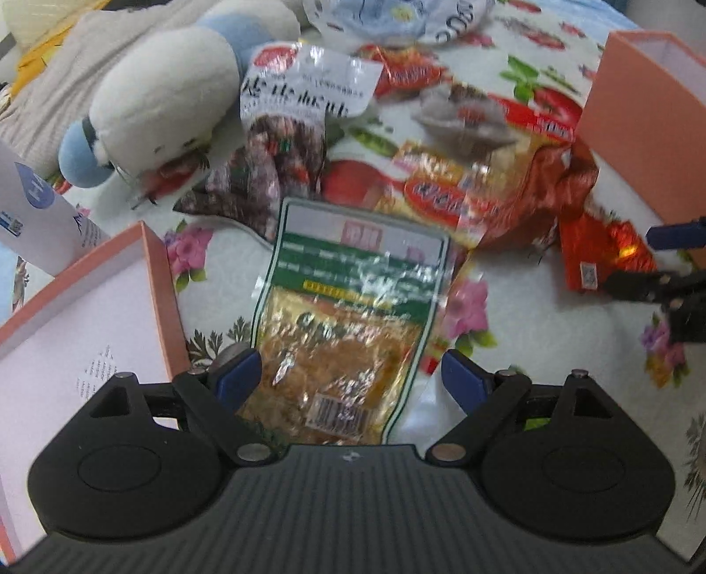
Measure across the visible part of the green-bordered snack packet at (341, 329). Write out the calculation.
Real size ≈ 9.8 cm
Opposite edges: (256, 308), (421, 350)
Size in pixels = sqrt((421 - 256)^2 + (350 - 308)^2) = 170 px
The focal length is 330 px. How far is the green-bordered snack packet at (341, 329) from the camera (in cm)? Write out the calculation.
Depth = focal length * real size / size in pixels = 330 * 9.8 / 170 = 19.0 cm
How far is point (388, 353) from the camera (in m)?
0.173
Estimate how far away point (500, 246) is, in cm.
17.8
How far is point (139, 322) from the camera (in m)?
0.191
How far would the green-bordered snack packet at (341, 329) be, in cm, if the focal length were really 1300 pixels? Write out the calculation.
Depth = focal length * real size / size in pixels = 1300 * 9.8 / 170 = 74.9 cm
